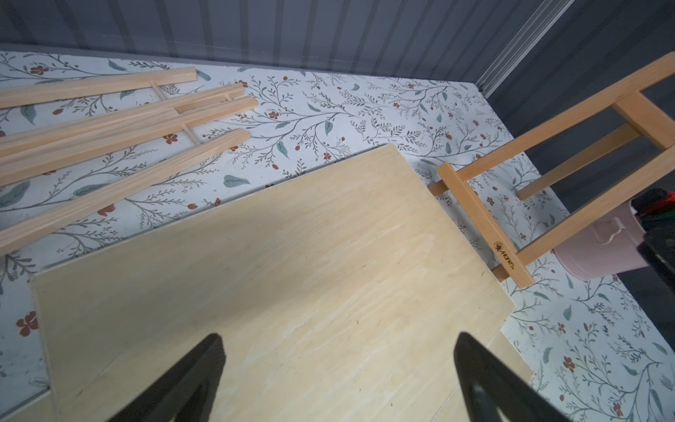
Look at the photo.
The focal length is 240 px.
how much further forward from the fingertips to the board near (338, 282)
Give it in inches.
6.1
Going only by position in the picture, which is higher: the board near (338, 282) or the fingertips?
the board near (338, 282)
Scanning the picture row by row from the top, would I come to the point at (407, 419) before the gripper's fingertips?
no
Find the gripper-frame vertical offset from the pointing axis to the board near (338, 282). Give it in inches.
4.4 down
